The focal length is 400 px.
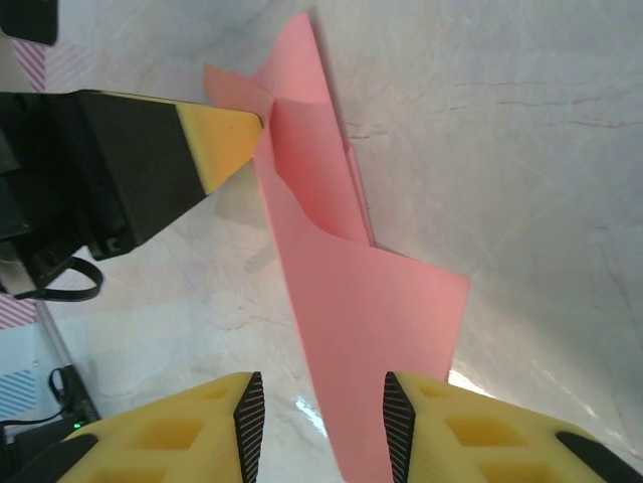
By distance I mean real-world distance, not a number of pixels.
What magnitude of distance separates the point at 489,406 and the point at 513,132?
7.2 cm

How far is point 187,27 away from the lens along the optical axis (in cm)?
22.7

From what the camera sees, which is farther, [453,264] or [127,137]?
[127,137]

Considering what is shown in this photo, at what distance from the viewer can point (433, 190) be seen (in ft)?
0.407

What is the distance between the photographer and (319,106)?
155 mm

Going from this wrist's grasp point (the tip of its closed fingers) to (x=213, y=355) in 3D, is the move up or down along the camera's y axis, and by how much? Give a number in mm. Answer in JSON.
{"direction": "down", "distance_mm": 31}

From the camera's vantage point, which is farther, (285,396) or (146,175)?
(285,396)

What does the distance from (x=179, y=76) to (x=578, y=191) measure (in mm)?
221

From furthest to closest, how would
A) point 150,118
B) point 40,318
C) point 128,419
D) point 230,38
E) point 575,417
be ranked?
point 40,318, point 230,38, point 150,118, point 575,417, point 128,419

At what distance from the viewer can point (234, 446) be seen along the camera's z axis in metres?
0.069

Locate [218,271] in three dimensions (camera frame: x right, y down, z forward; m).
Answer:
(-0.055, 0.016, 0.220)

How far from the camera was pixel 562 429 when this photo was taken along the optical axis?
63 millimetres

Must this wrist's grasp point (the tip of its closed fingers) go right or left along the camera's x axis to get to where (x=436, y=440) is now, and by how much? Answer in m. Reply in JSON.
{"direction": "right", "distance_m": 0.017}

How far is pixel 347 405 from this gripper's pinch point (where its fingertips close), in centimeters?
6.9

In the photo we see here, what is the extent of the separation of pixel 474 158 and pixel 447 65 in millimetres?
30

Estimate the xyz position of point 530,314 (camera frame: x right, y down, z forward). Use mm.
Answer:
(58, 19, 106)

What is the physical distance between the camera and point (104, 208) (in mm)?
156

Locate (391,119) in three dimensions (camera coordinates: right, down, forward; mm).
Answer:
(25, -42, 133)

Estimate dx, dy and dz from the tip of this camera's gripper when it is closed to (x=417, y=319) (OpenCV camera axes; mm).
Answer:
(32, -10, 39)

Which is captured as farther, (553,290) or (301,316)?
(301,316)

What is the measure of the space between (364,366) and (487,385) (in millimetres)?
46

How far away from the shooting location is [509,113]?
0.106 metres

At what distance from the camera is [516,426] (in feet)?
0.210

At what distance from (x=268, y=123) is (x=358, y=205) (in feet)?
0.202

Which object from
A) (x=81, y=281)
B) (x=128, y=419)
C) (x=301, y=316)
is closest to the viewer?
(x=128, y=419)

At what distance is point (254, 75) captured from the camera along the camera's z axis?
7.27 inches

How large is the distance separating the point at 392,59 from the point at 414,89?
14 mm
